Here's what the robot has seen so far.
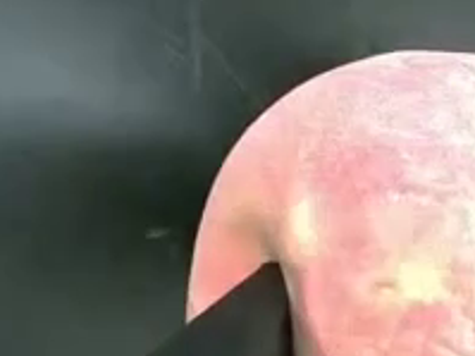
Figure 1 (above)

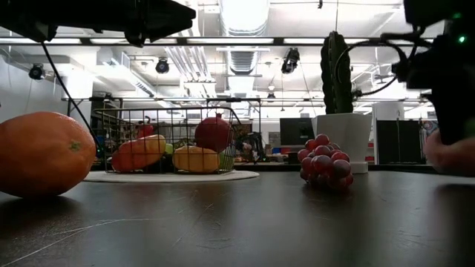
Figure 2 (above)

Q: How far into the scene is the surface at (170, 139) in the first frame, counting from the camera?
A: 0.165 metres
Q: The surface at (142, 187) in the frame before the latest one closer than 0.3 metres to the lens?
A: Yes
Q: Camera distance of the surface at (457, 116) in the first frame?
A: 0.092 metres
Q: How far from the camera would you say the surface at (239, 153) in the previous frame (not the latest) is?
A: 0.111 metres
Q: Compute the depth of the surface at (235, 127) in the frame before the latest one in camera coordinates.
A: 0.163 metres
